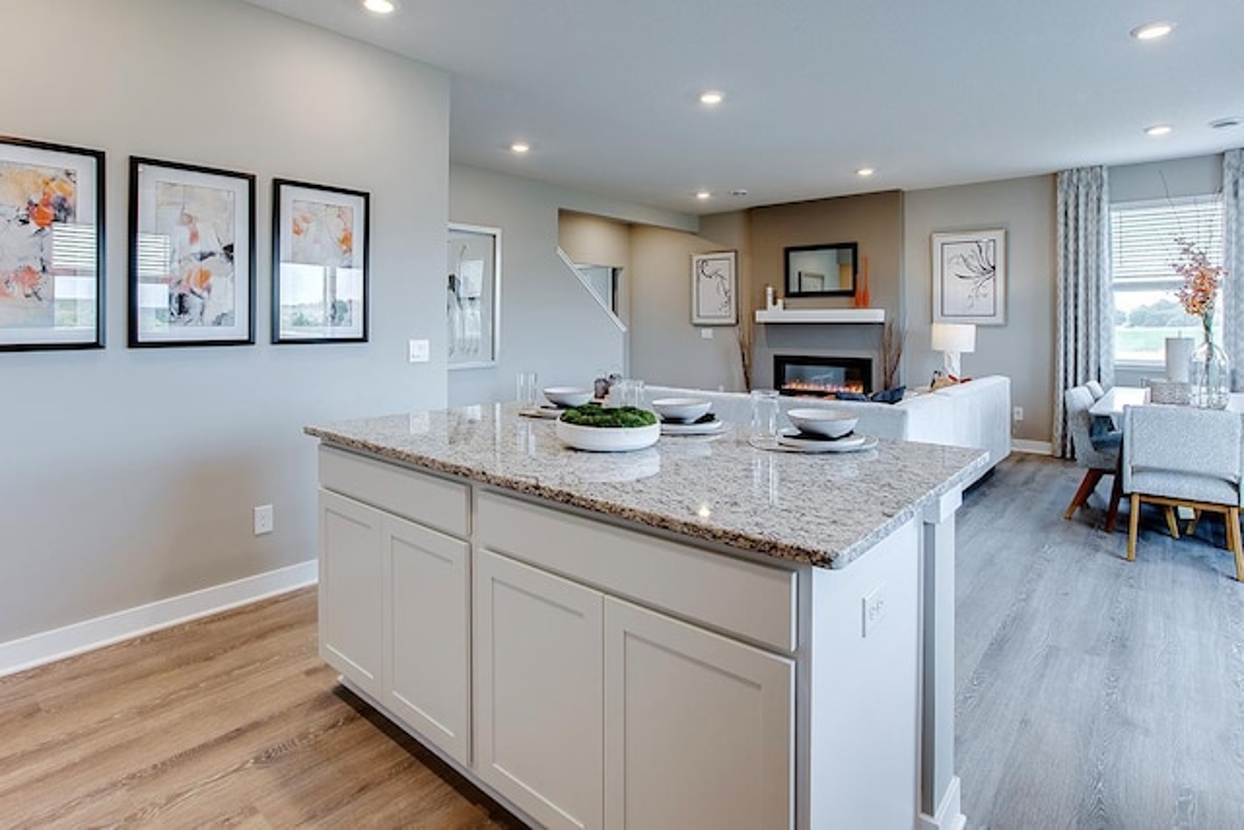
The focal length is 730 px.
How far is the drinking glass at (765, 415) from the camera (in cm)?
206.1
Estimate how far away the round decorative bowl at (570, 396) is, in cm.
265.5
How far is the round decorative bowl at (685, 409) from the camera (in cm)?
226.8
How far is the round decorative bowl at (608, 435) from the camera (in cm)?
188.7
